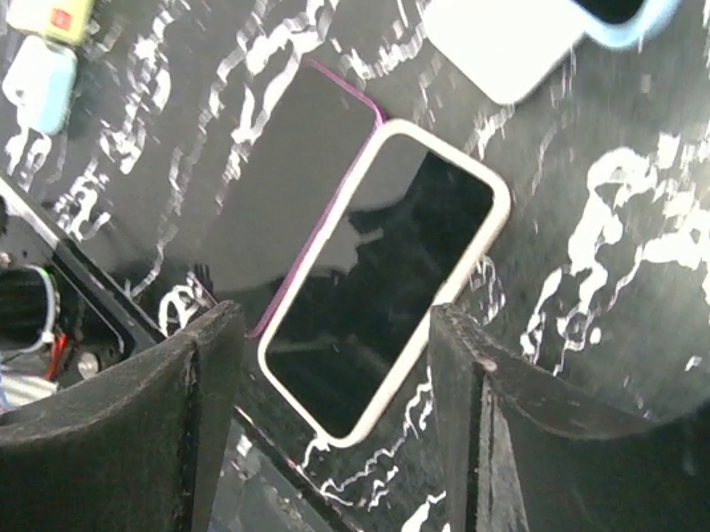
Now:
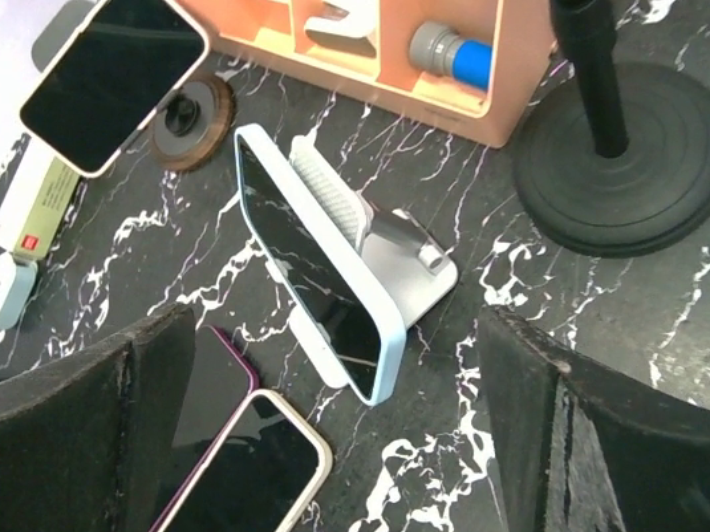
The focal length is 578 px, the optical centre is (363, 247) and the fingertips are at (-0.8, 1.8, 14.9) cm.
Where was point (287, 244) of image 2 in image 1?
out of view
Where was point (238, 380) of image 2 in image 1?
[357, 122]
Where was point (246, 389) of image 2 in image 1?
[370, 132]
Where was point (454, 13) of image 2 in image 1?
out of view
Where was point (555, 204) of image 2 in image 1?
out of view
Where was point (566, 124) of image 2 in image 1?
out of view
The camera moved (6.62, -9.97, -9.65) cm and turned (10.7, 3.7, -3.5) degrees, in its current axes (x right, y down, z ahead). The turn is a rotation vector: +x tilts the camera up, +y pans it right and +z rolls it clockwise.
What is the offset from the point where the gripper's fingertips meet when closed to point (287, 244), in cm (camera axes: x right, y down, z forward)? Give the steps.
Same point in image 1: out of view, so can't triangulate
Depth by eye ≈ 30.0 cm
Right of the camera = (x − centre x) × depth ÷ focal length = (287 − 363) × 30.0 ÷ 578 = -3.9 cm
Down from the camera = (y − centre y) × depth ÷ focal length = (244 − 247) × 30.0 ÷ 578 = -0.2 cm
Offset = (right, down, depth) − fingertips = (-3.9, -0.2, 30.0) − (-0.8, 1.8, 14.9) = (-3.1, -2.0, 15.1) cm
Is that point where the fingertips would close? no
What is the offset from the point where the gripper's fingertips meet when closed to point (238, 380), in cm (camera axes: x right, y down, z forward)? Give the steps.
Same point in image 1: (357, 122)
Lens distortion: small
With the camera's turn undone = (357, 122) rotated by (-10.7, -3.7, 3.5) degrees = (324, 230)
Shift in y = 230 − 380 = -150 px
Pixels from centre = 230 − 247 = -17 px
Depth = (focal length × move down − pixels from centre × move ahead) ÷ shift = (578 × (-9.97) − (-17) × (-9.65)) ÷ (-150) = (-5762.66 − 164.05) ÷ (-150) = -5926.71 ÷ (-150) = 39.5 cm
Right of the camera = (x − centre x) × depth ÷ focal length = (238 − 363) × 39.5 ÷ 578 = -8.5 cm
Down from the camera = (y − centre y) × depth ÷ focal length = (380 − 247) × 39.5 ÷ 578 = 9.1 cm
Offset = (right, down, depth) − fingertips = (-8.5, 9.1, 39.5) − (-0.8, 1.8, 14.9) = (-7.7, 7.3, 24.6) cm
Is that point where the fingertips would close? no
